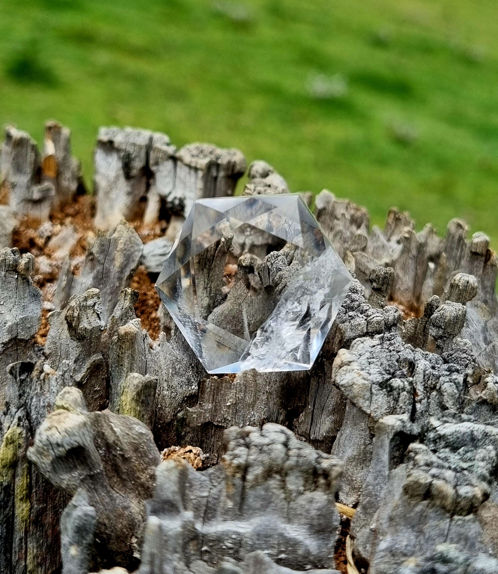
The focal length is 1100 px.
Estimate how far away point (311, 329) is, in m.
0.22
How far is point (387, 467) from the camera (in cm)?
19.5
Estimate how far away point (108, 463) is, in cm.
19.2
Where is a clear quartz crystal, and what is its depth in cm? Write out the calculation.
Location: (254, 283)
Edges: (195, 202), (312, 364)
Span in pixels = √((312 - 195)² + (364 - 202)²) = 200 px
Actual span ≈ 4.1 cm
Distance from the camera = focal length × actual span / span in pixels = 1100 × 4.1 / 200 = 22.6 cm
